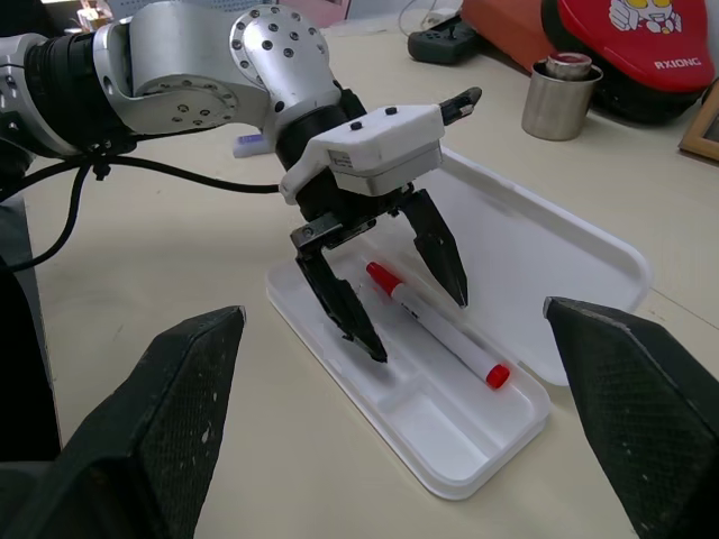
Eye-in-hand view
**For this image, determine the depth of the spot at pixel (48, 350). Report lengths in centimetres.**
It's about 30.6 centimetres away.

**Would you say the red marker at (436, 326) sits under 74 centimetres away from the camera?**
Yes.

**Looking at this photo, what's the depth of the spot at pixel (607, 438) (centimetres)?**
Its depth is about 7.8 centimetres.

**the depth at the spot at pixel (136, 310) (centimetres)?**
Roughly 32.9 centimetres from the viewpoint.

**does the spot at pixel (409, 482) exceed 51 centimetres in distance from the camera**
No.

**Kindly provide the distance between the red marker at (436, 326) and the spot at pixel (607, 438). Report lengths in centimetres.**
Looks like 21.9 centimetres.

